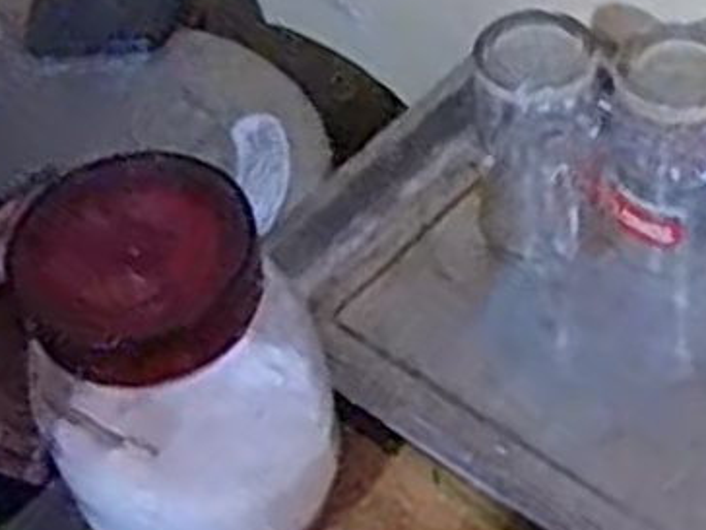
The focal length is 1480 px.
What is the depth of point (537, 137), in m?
0.776
